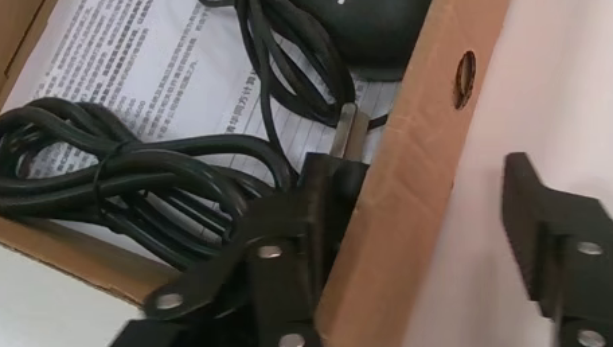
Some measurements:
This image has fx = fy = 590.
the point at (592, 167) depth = 16.3cm
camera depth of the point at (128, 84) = 25.4cm
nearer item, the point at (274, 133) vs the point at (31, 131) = the point at (274, 133)
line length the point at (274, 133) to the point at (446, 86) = 6.8cm
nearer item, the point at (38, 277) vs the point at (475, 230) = the point at (475, 230)
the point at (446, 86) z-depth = 15.2cm
